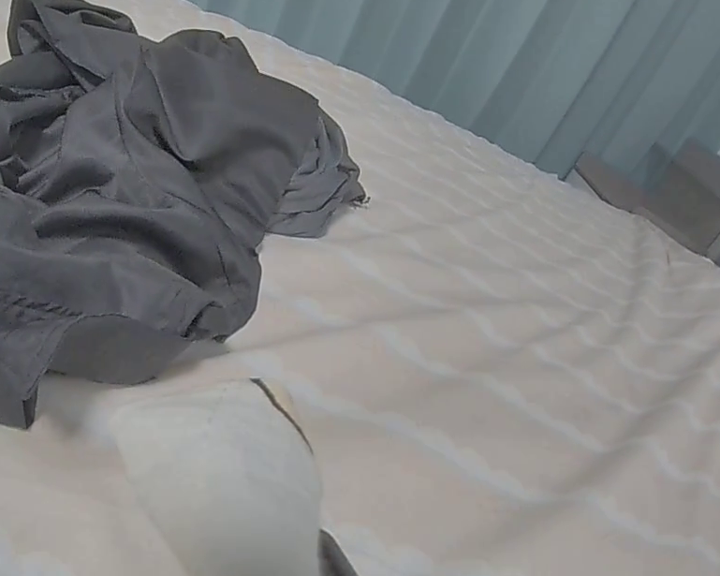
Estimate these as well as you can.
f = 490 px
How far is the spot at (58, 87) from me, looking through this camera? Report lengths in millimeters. The depth is 279 mm.
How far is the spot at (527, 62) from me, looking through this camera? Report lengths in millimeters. The depth is 1192 mm.
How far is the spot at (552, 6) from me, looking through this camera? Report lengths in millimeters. The depth is 1100 mm.
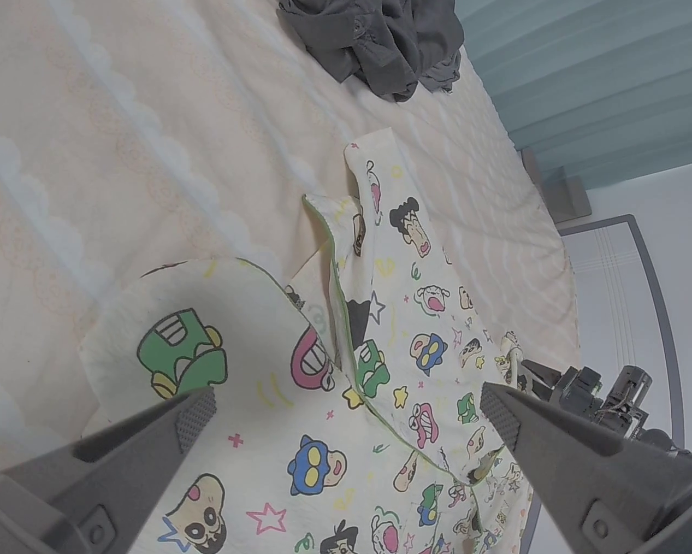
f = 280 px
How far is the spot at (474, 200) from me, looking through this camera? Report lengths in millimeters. The depth is 469 mm.
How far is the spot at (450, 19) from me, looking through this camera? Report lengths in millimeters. The depth is 322 mm.
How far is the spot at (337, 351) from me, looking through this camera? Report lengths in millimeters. The depth is 200 mm.
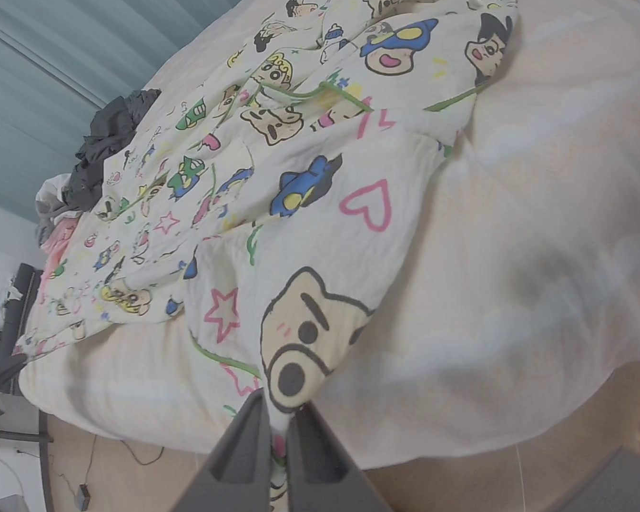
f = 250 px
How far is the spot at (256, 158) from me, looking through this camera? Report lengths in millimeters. The depth is 175 mm.
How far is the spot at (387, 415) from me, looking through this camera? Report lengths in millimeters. The depth is 97 mm.
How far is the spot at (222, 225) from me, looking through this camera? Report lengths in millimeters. The depth is 126 mm.
